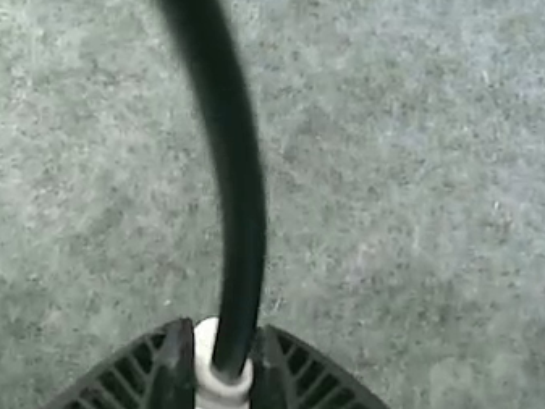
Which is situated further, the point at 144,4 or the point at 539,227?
the point at 144,4

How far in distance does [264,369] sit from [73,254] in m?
0.09

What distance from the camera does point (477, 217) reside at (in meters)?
0.18

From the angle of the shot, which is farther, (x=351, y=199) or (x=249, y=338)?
(x=351, y=199)

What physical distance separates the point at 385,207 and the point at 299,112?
0.04 m

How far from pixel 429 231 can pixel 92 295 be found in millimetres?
89

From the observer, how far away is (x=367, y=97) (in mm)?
196

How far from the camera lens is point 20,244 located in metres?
0.20

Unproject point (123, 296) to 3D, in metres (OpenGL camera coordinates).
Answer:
(-0.039, -0.024, -0.189)

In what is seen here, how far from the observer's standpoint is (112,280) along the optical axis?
0.19 metres

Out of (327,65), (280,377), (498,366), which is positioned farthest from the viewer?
(327,65)

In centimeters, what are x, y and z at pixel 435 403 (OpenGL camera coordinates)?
(3.9, -4.8, -17.4)

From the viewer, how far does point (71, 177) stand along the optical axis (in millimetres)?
199

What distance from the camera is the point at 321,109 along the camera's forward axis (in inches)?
7.73

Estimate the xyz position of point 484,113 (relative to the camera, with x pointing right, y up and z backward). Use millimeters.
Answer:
(55, 24, -191)

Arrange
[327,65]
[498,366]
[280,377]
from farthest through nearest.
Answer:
1. [327,65]
2. [498,366]
3. [280,377]

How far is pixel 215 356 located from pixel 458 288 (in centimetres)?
7.3

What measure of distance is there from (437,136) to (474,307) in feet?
0.15

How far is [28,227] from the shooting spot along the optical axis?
196 mm

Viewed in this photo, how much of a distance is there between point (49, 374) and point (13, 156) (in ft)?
0.20

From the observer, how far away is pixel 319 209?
18.9cm

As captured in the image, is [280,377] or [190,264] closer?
[280,377]

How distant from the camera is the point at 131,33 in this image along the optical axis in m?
0.21
